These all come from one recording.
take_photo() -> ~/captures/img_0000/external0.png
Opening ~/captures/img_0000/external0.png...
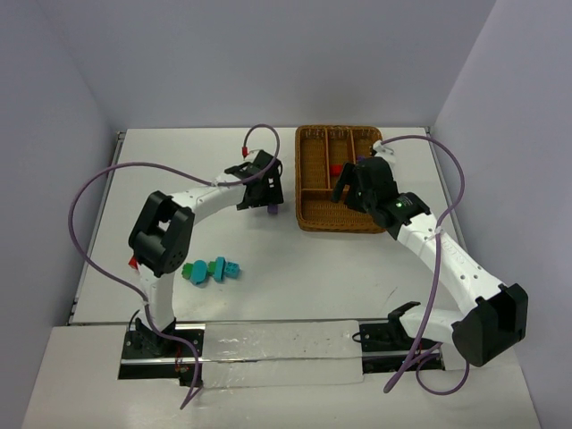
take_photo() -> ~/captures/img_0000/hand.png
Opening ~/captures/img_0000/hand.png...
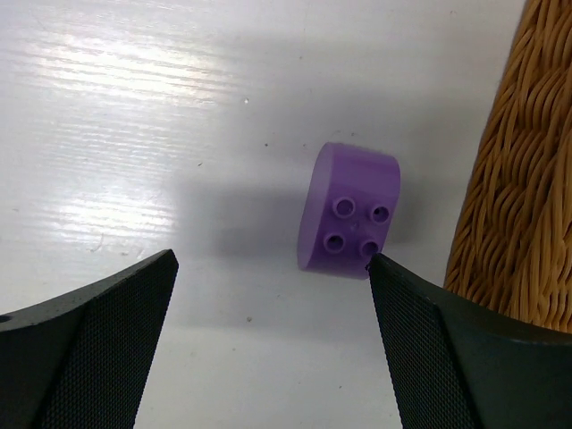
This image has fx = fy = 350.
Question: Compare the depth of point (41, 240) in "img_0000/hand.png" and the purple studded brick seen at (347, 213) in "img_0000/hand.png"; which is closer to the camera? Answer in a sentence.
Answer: Of point (41, 240) in "img_0000/hand.png" and the purple studded brick seen at (347, 213) in "img_0000/hand.png", the lower depth value goes to the purple studded brick seen at (347, 213) in "img_0000/hand.png".

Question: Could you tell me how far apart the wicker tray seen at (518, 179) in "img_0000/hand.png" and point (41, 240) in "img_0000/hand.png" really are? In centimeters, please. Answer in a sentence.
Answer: Taking depth into account, the wicker tray seen at (518, 179) in "img_0000/hand.png" and point (41, 240) in "img_0000/hand.png" are 23.5 centimetres apart.

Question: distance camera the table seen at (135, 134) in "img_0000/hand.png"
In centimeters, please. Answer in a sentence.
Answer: The camera sees the table seen at (135, 134) in "img_0000/hand.png" at a depth of 16.7 centimetres.

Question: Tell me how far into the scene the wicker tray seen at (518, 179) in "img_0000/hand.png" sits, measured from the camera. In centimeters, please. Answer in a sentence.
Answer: From the lens, the wicker tray seen at (518, 179) in "img_0000/hand.png" is about 15.9 centimetres away.

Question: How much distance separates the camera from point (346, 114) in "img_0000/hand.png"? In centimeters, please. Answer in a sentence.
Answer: From the lens, point (346, 114) in "img_0000/hand.png" is about 17.2 centimetres away.

